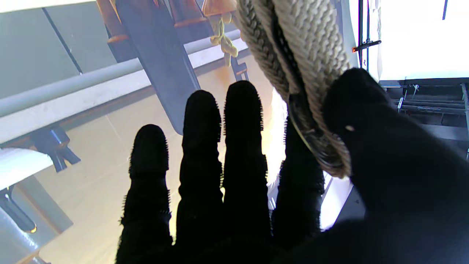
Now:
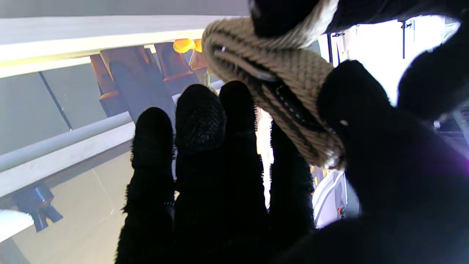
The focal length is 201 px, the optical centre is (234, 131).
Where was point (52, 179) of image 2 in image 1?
[66, 122]
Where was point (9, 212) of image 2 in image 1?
[28, 151]
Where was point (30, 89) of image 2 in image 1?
[35, 27]
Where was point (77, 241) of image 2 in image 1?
[95, 183]
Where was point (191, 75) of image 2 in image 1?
[203, 22]
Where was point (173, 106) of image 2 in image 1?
[186, 56]
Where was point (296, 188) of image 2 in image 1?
moved
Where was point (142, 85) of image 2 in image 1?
[152, 30]
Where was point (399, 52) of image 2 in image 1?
[440, 12]
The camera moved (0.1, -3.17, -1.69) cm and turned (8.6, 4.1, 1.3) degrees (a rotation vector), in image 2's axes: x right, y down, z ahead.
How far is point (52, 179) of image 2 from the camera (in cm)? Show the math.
Match in image 1: (66, 122)
Lens distortion: small
Corrected for the turn = (66, 122) rotated by (-8.6, -4.1, -1.3) degrees = (39, 157)
Shift in y = 157 − 179 = -22 px
Pixels from centre = 157 − 131 = 26 px
Depth = (focal length × move down − pixels from centre × move ahead) / shift = (201 × (-3.17) − 26 × (-1.69)) / (-22) = (-637.17 − (-43.94)) / (-22) = -593.23 / (-22) = 27.0 cm
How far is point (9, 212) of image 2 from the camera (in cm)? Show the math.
Match in image 1: (28, 151)
Lens distortion: too large to triangulate
Estimated depth ≈ 23.4 cm
